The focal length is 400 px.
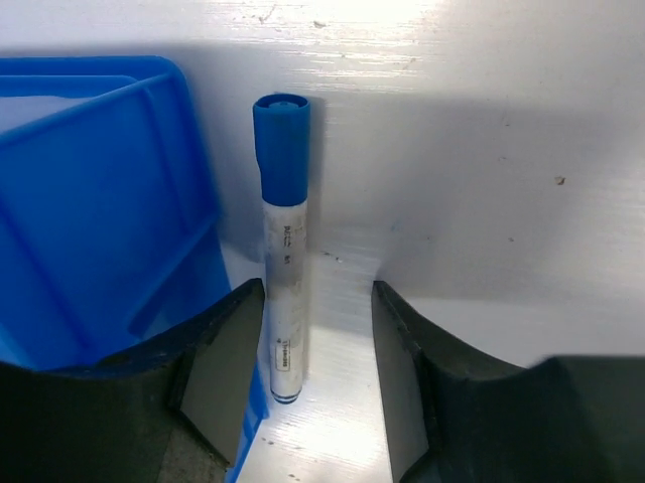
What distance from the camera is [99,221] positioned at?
0.09m

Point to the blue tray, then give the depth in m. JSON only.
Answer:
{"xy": [96, 211], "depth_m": 0.093}

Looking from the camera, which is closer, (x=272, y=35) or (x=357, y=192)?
(x=272, y=35)

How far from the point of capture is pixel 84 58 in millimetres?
122

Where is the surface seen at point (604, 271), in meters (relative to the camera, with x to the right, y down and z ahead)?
(0.084, 0.010, 0.120)

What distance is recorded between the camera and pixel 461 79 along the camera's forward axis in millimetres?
102

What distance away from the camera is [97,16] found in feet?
0.39

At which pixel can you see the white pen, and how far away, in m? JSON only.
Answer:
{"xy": [284, 302], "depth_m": 0.145}

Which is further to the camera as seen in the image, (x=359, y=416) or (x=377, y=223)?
(x=359, y=416)

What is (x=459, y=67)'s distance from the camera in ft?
0.33

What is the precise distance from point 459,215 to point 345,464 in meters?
0.18

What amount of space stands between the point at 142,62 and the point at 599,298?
0.523 feet

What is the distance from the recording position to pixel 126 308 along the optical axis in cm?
10.3

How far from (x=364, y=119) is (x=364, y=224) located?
0.04 meters

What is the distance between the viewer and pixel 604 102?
0.10 meters

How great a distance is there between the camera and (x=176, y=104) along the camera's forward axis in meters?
0.12

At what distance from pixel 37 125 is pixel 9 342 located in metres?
0.04

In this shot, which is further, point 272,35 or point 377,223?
point 377,223

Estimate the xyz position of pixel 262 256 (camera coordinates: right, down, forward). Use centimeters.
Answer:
(-2.7, 0.7, 15.6)
